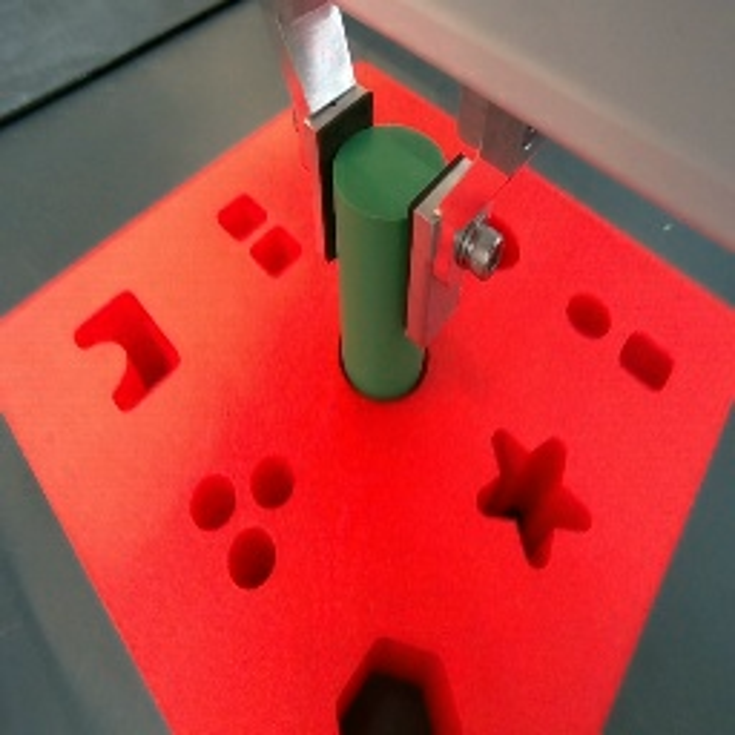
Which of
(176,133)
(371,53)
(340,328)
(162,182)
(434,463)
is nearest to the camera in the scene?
(434,463)

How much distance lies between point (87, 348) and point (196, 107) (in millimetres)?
204

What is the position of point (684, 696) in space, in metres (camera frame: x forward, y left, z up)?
(0.170, -0.125, -0.095)

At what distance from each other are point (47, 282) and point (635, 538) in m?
0.303

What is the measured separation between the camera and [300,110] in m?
0.126

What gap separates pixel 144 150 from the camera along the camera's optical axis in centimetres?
30.9

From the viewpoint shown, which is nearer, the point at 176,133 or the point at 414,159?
the point at 414,159

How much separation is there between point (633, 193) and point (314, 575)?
11.20 inches

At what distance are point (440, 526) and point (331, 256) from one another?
0.076 meters

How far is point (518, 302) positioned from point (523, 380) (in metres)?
0.030

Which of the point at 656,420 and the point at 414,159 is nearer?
the point at 414,159

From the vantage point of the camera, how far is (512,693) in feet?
0.410

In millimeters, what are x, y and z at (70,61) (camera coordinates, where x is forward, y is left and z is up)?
(336, 219, 174)

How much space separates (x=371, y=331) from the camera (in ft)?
0.475

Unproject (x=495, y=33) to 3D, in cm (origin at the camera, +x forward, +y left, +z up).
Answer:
(7.5, -2.3, 4.2)

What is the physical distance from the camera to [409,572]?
5.49 inches

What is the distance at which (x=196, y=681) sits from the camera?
0.410 ft

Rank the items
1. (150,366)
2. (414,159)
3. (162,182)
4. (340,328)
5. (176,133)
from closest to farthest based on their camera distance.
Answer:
(414,159) < (340,328) < (150,366) < (162,182) < (176,133)

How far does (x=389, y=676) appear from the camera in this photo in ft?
0.518

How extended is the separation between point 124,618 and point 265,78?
1.031ft

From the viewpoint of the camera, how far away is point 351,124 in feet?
0.427

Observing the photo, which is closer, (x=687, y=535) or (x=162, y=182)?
(x=687, y=535)

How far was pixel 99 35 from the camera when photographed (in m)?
0.345
